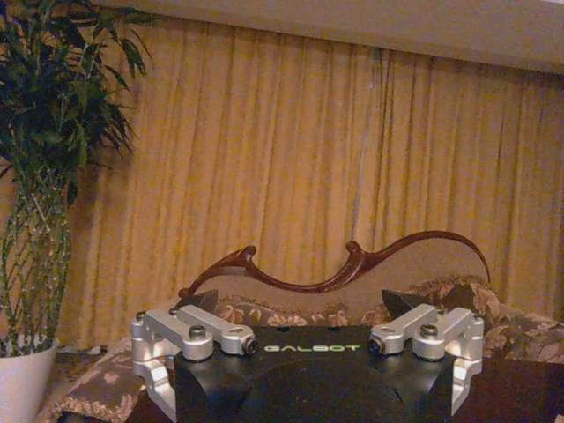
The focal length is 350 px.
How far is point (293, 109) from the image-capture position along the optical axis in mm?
2398

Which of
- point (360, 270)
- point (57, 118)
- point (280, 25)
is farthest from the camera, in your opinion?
point (280, 25)

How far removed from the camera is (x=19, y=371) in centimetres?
152.3

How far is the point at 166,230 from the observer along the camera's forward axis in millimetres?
2331

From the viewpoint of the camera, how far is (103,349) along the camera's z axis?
2251 mm

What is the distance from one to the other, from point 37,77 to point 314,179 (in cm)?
161.1

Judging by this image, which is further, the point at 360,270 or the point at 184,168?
the point at 184,168

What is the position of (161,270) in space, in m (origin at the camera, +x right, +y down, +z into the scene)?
(-0.812, 0.369, 2.333)

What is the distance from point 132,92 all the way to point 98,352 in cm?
173.1

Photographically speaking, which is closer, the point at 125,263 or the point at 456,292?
the point at 456,292

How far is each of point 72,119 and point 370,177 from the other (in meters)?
1.805

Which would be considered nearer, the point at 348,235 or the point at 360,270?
the point at 360,270

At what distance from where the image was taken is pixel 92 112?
1.638 meters

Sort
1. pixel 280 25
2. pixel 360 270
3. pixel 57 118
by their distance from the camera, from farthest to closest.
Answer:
pixel 280 25 → pixel 360 270 → pixel 57 118

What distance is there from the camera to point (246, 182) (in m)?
2.367

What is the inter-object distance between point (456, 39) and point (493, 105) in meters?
0.675

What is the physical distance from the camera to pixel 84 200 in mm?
2250

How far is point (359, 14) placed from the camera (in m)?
2.017

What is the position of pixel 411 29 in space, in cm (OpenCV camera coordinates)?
(79.2, -114.9, 211.8)

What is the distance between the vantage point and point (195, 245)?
234.9cm

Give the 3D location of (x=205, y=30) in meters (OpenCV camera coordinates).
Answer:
(-0.523, -1.268, 2.355)

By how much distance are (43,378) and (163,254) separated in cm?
92.9

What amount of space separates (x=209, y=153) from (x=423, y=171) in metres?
1.519
